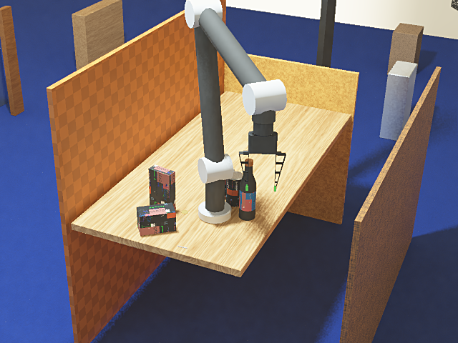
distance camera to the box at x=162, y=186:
8.5 ft
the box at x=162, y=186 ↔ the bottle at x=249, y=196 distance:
1.0 ft
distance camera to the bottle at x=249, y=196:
8.4 ft
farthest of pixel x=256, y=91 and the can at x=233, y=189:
The can at x=233, y=189
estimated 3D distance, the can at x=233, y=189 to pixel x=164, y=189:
0.8 ft
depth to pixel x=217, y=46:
7.3 ft
